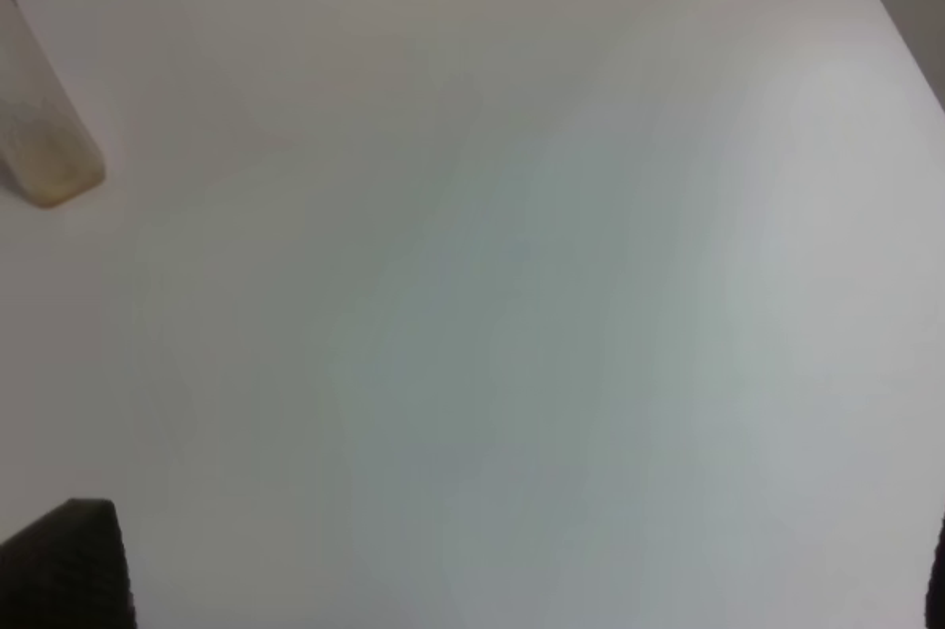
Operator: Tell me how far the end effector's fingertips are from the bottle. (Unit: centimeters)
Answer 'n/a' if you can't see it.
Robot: 44 cm.
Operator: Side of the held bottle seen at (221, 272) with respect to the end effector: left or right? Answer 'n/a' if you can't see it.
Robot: n/a
